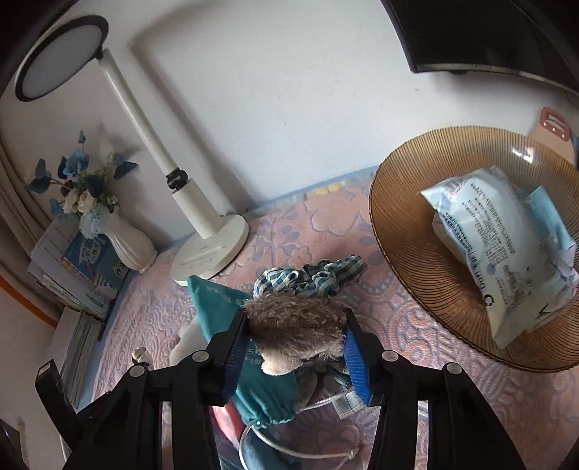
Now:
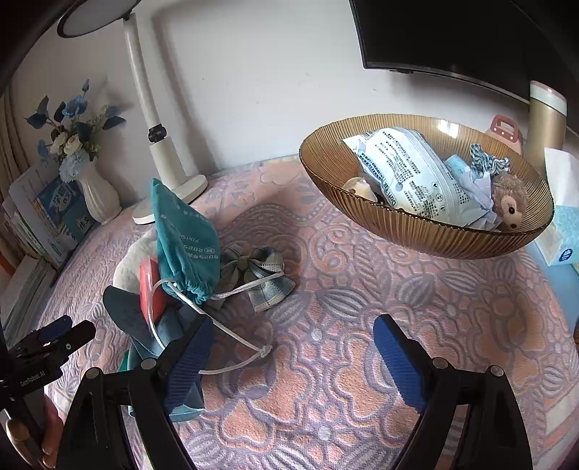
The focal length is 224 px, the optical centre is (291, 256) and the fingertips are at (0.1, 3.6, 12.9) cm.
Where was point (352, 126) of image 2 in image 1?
[413, 153]
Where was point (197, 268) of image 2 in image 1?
[276, 394]
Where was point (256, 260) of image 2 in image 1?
[335, 364]
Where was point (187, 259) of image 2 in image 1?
[268, 399]
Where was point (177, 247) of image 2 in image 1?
[252, 390]
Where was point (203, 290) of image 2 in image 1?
[288, 418]
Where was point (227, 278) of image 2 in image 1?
[305, 383]
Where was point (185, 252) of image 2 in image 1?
[262, 390]
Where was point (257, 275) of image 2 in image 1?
[338, 381]
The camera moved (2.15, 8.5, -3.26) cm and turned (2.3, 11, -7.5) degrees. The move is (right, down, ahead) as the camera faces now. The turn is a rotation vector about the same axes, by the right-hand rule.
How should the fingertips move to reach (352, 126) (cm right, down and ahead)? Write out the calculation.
Same point in image 1: (413, 153)
Lens distortion: too large to triangulate
Depth ≈ 25.2 cm
Right of the camera ≈ 8.0 cm
Down from the camera ≈ -17.2 cm
From the fingertips = (right, down, depth) - fingertips = (8.0, -17.2, 25.2) - (0.1, 3.6, 12.9) = (7.9, -20.8, 12.3) cm
Between the fingers? no
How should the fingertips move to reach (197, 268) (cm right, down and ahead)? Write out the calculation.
Same point in image 1: (276, 394)
Lens distortion: too large to triangulate
Depth ≈ 15.2 cm
Right of the camera ≈ -6.9 cm
Down from the camera ≈ 0.9 cm
From the fingertips = (right, down, depth) - fingertips = (-6.9, 0.9, 15.2) - (0.1, 3.6, 12.9) = (-7.0, -2.7, 2.3) cm
Between the fingers? no
